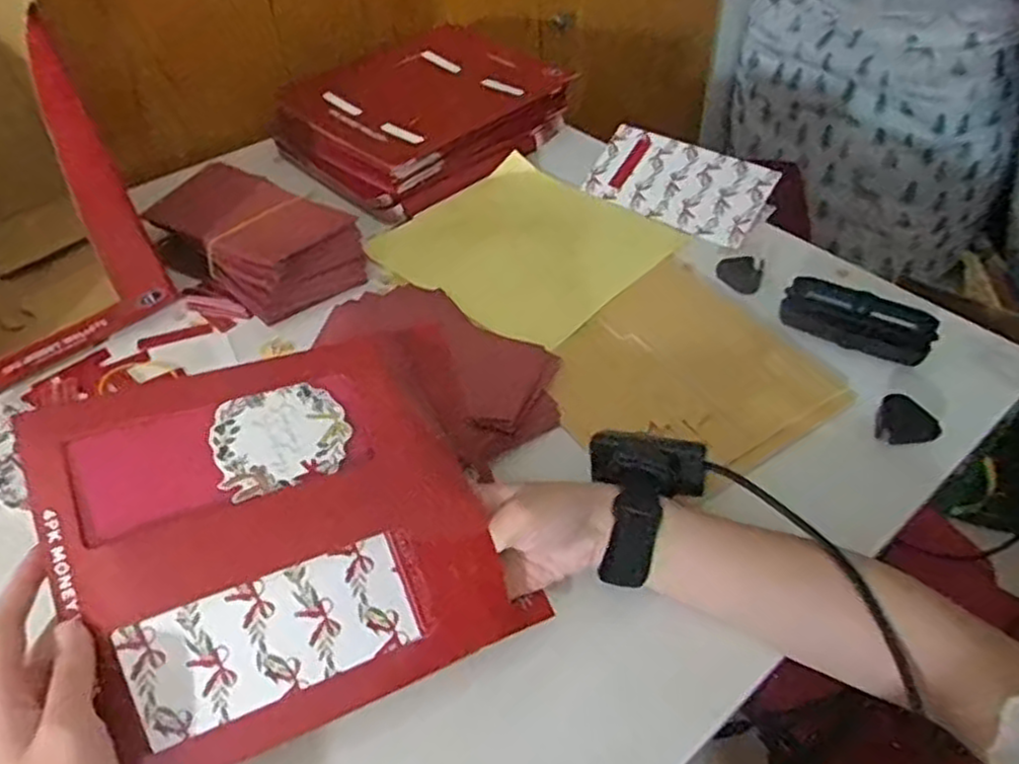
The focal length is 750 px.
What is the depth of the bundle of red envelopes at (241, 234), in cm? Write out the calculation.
Endpoints: (201, 170), (333, 297)
Real span: about 16.3 cm
Span in pixels = sqrt((333 - 201)^2 + (297 - 170)^2) = 183 px
Distance = focal length * real span / span in pixels = 750 * 16.3 / 183 = 66.8 cm
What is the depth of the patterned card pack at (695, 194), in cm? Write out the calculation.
Endpoints: (598, 156), (770, 216)
Real span: about 17.5 cm
Span in pixels = sqrt((770 - 598)^2 + (216 - 156)^2) = 182 px
Distance = focal length * real span / span in pixels = 750 * 17.5 / 182 = 72.1 cm
